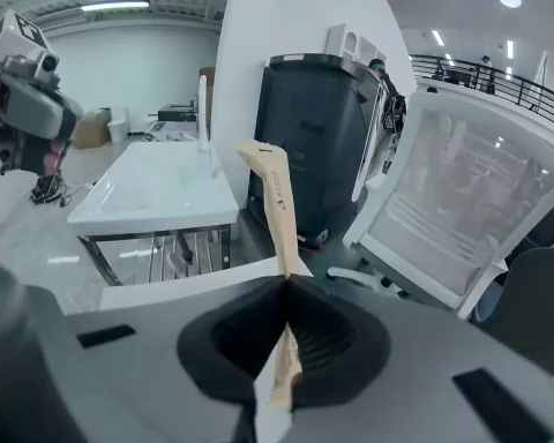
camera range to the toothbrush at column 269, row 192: 120 millimeters
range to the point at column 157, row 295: 277 millimeters
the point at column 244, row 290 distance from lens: 90 millimeters
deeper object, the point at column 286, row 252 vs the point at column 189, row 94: The point at column 189, row 94
